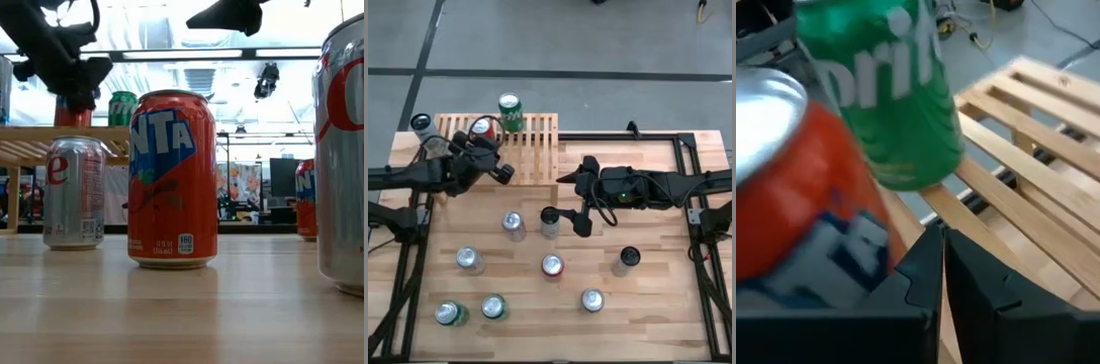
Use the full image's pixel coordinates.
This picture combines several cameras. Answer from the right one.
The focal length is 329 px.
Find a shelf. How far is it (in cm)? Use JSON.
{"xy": [1092, 152], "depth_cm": 19.3}
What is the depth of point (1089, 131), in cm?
20.5
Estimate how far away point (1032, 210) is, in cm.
17.9
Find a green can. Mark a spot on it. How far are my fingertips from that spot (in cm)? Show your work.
Where the fingertips would meet: pixel (943, 242), depth: about 11.0 cm
Green can: pixel (885, 91), depth: about 15.2 cm
Ahead = object depth - fingertip depth = 15.2 - 11.0 = 4.2 cm
Right of the fingertips: about -2.3 cm
Down from the fingertips: about -6.2 cm
Total distance = sqrt(ahead^2 + right^2 + down^2) = sqrt(4.2^2 + (-2.3)^2 + (-6.2)^2) = 7.8 cm
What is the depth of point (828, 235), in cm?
9.5
